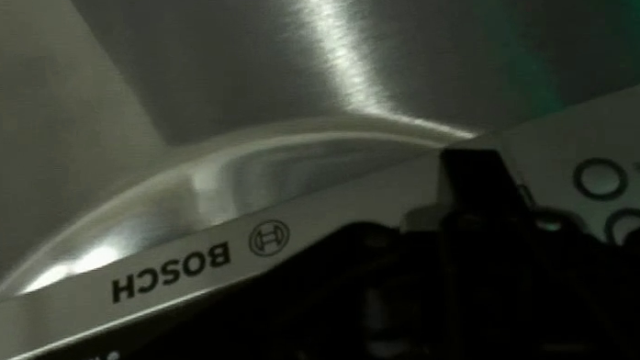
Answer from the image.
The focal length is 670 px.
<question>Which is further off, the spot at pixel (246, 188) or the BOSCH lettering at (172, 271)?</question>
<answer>spot at pixel (246, 188)</answer>
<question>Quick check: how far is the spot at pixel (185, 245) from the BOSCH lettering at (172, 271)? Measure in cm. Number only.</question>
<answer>0.8</answer>
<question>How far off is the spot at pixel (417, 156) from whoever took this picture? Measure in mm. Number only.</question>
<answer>191</answer>
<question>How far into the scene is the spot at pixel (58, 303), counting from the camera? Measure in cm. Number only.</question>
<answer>19.3</answer>
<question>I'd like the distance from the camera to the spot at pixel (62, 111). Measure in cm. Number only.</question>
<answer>27.5</answer>
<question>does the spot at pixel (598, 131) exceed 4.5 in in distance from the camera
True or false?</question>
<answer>True.</answer>
